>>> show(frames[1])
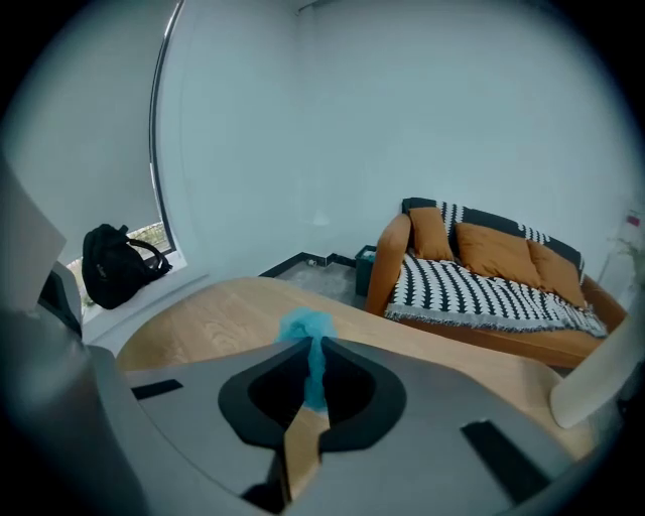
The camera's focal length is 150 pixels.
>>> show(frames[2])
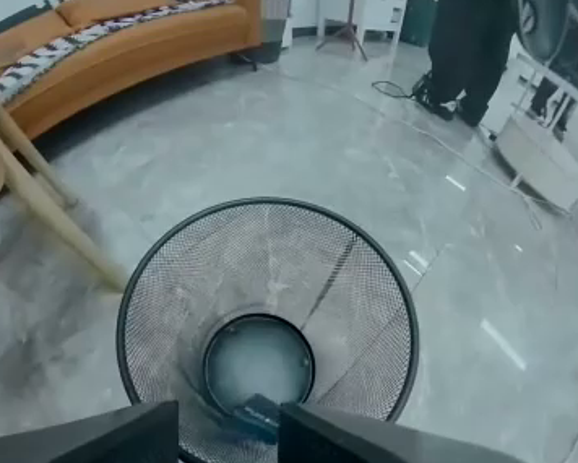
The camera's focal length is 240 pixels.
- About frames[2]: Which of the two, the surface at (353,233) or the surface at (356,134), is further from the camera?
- The surface at (356,134).
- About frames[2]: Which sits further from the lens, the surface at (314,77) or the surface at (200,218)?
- The surface at (314,77).
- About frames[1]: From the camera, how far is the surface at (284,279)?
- 1233 millimeters.
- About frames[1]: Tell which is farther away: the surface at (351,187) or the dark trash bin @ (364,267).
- The surface at (351,187).
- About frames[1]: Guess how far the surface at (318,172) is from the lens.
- 1123 millimeters.
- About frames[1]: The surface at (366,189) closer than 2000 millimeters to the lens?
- Yes.
